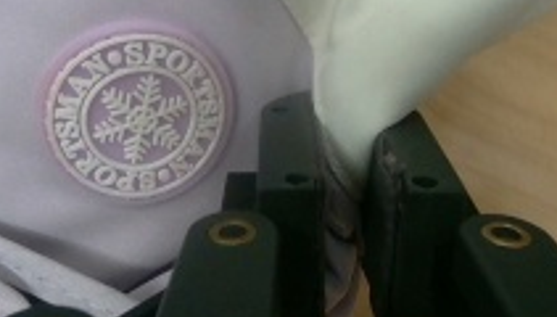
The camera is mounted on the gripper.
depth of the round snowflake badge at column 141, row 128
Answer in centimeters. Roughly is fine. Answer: about 9 centimeters
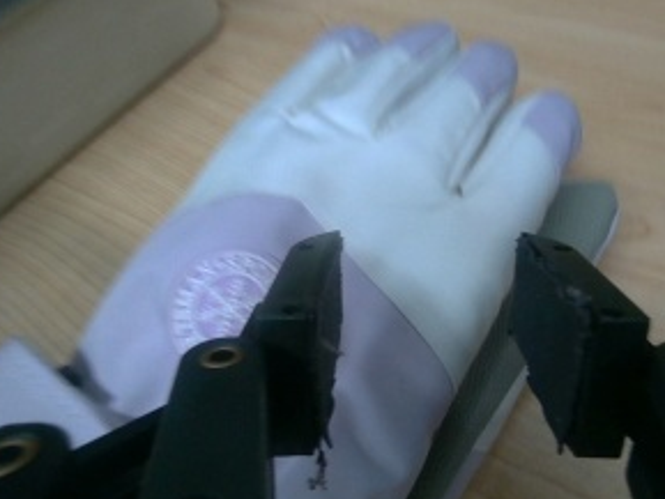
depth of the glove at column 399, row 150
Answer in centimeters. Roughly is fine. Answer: about 13 centimeters
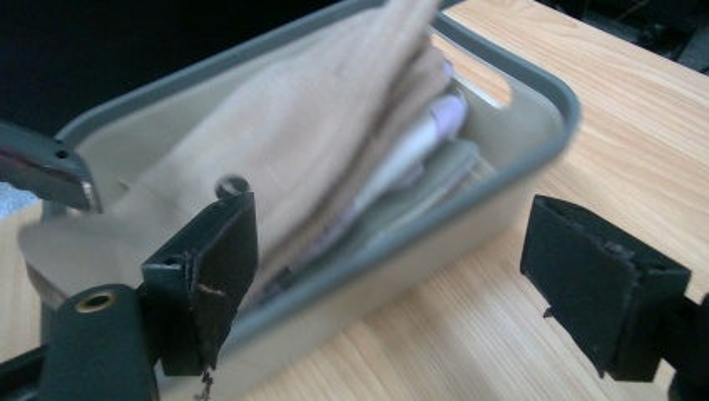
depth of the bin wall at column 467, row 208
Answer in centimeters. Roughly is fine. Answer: about 16 centimeters
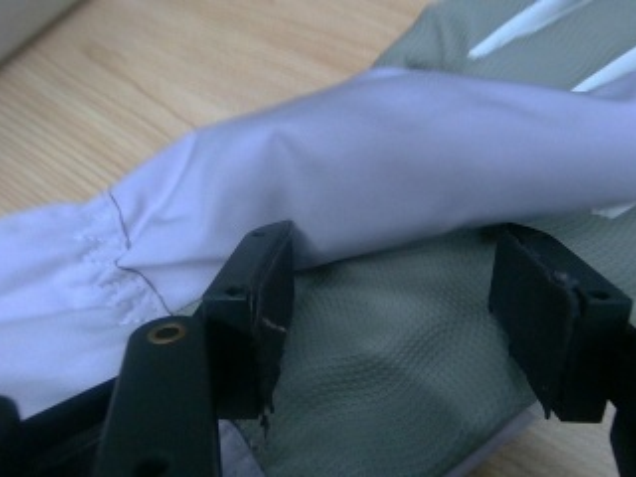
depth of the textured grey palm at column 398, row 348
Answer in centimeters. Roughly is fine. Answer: about 10 centimeters
